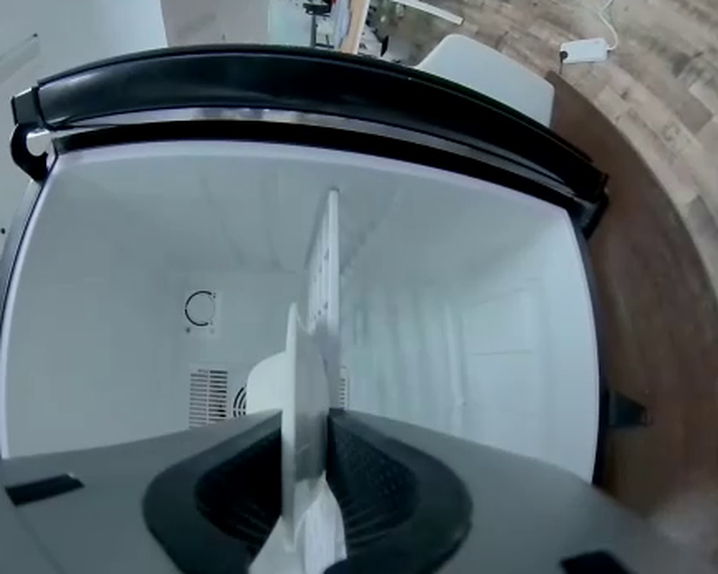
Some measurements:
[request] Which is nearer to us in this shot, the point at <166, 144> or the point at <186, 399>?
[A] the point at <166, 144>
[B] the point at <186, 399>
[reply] A
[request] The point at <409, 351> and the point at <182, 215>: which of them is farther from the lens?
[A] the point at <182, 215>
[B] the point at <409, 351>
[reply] B
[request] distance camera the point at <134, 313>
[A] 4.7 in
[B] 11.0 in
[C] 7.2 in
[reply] C
